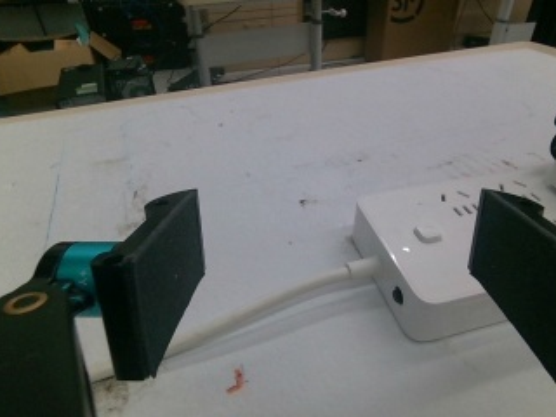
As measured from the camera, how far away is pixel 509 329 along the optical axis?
0.599 ft

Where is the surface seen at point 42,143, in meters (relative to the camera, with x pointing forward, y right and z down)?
(0.373, -0.223, -0.062)

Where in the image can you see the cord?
(284, 299)

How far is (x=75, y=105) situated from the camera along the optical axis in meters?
1.389

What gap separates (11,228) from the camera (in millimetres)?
271

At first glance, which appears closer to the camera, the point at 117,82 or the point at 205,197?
the point at 205,197

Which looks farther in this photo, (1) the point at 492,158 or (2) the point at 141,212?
(1) the point at 492,158

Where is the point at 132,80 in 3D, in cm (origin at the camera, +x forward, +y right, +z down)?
(157.1, -58.5, -51.9)

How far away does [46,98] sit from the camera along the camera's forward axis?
2070mm

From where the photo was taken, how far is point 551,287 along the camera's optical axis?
0.072m

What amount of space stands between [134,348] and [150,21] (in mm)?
2832

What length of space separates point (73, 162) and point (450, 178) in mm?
320

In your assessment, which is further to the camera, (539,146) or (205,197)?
(539,146)

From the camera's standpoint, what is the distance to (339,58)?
103.51 inches

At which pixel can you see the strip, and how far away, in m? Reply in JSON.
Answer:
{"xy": [423, 270], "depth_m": 0.178}

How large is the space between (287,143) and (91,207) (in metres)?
0.170

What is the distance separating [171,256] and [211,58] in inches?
74.73

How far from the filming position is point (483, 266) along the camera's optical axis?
98 mm

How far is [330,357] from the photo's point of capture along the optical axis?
7.02 inches
